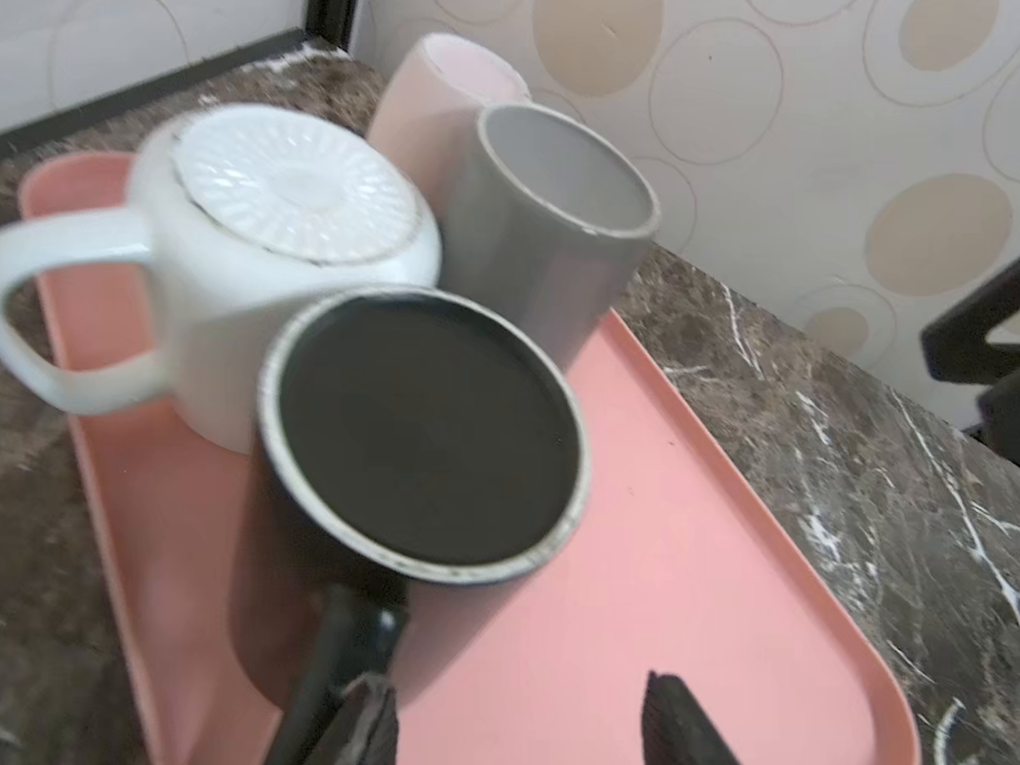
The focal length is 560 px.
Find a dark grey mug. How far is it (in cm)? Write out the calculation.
Pixel: (552, 217)
Edge pixels: (458, 171), (626, 283)
Size in pixels = sqrt((626 - 458)^2 + (283 - 171)^2) = 202 px
True size: about 6.8 cm
Distance = focal length * true size / size in pixels = 560 * 6.8 / 202 = 18.9 cm
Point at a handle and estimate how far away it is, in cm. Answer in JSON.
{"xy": [102, 234], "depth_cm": 14.3}
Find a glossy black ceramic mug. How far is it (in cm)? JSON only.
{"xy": [419, 471], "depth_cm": 12.0}
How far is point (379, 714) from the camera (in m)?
0.083
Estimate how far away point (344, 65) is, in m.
0.424
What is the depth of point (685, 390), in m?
0.355
